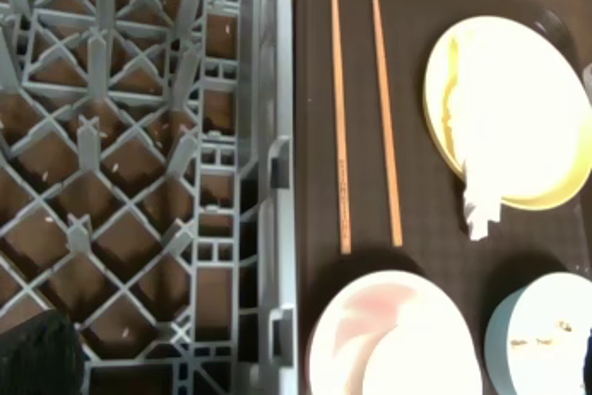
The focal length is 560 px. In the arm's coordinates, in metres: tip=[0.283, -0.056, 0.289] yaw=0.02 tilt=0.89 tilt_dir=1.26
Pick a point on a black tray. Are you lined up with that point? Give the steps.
Black tray: pixel (536, 243)
Where the gripper would land if lowered straight down: (152, 353)
Offset right in the image ≈ 0.315 m
Offset up in the image ≈ 0.093 m
Image right, in the arm's axes = (cos(yaw), sin(yaw)) = (cos(0.02), sin(0.02)) = (1.000, 0.020)
Image up, in the arm's axes = (-sin(yaw), cos(yaw)) = (-0.020, 1.000)
Move = offset right × image right + offset up × image up = 0.315 × (1.000, 0.020) + 0.093 × (-0.020, 1.000) = (0.313, 0.099) m
Target = tip + move = (0.283, -0.056) + (0.313, 0.099) = (0.596, 0.043) m
Distance to move = √(0.313² + 0.099²) = 0.328 m
Lined up (within 0.02 m)? 0.328 ≥ 0.02, so no
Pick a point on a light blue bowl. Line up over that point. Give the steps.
Light blue bowl: pixel (563, 294)
Where the gripper would land if lowered straight down: (152, 353)
Offset right in the image ≈ 0.317 m
Offset up in the image ≈ 0.047 m
Image right, in the arm's axes = (cos(yaw), sin(yaw)) = (cos(0.02), sin(0.02)) = (1.000, 0.020)
Image up, in the arm's axes = (-sin(yaw), cos(yaw)) = (-0.020, 1.000)
Move = offset right × image right + offset up × image up = 0.317 × (1.000, 0.020) + 0.047 × (-0.020, 1.000) = (0.316, 0.053) m
Target = tip + move = (0.283, -0.056) + (0.316, 0.053) = (0.599, -0.003) m
Distance to move = √(0.316² + 0.053²) = 0.320 m
Already lined up (within 0.02 m)? 0.320 ≥ 0.02, so no
